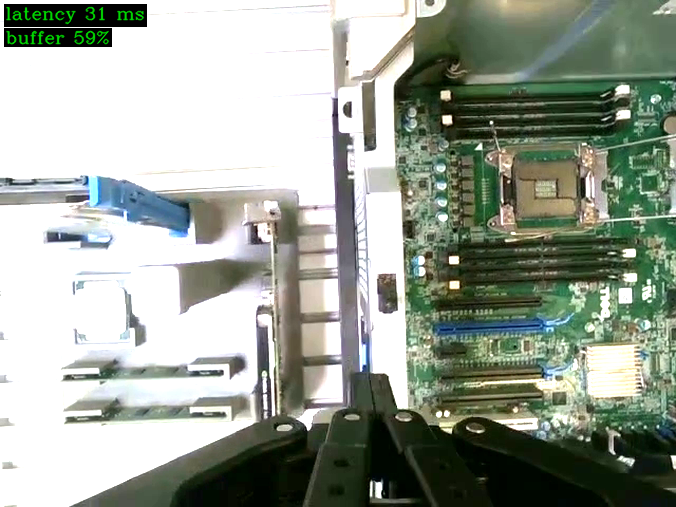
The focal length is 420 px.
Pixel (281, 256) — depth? 367 mm.
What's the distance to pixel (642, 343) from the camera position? 357 mm.
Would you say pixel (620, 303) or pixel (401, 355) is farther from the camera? Pixel (620, 303).
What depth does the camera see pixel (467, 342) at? 359 mm.
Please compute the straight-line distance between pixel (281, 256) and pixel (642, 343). 324 mm.
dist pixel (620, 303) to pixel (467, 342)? 137 mm.
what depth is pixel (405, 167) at 355 mm.
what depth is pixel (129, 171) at 378 mm.
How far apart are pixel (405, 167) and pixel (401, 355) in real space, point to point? 196 mm.
